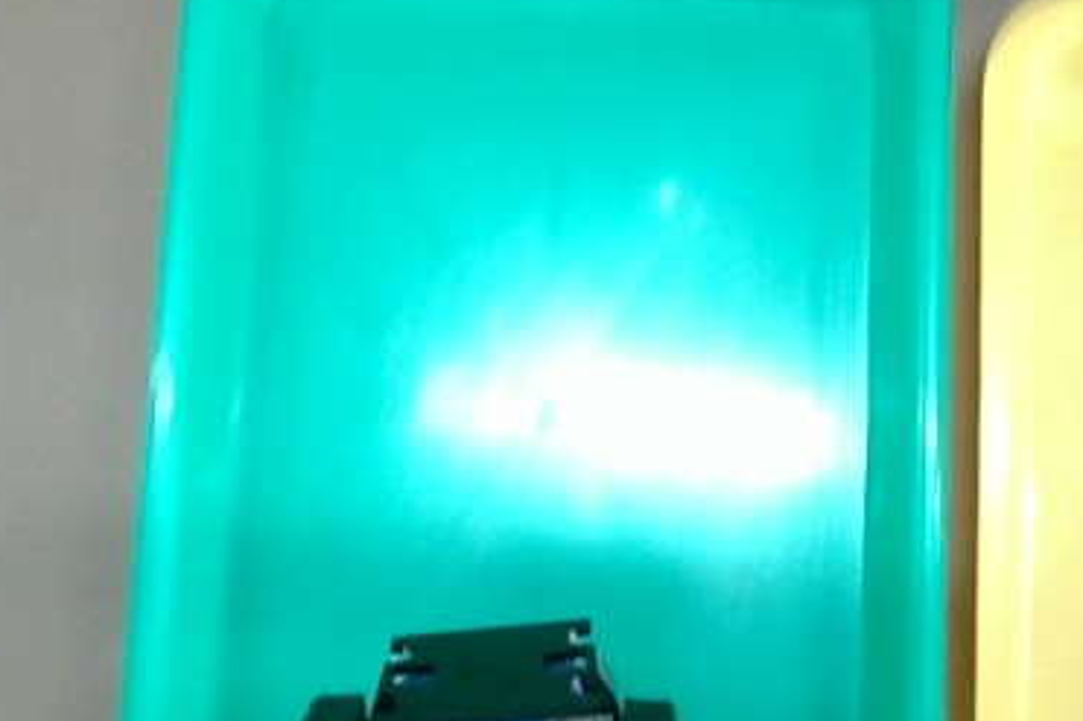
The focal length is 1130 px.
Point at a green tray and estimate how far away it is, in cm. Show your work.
Pixel: (556, 310)
Endpoints: (153, 372), (944, 398)
Size in the image = √((944 − 153)² + (398 − 372)²) = 791 px
Real size ≈ 24.7 cm
Distance from the camera = focal length × real size ÷ size in the image = 1130 × 24.7 ÷ 791 = 35.3 cm
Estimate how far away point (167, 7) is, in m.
0.399
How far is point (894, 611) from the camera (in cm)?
35.1
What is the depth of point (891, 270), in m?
0.366
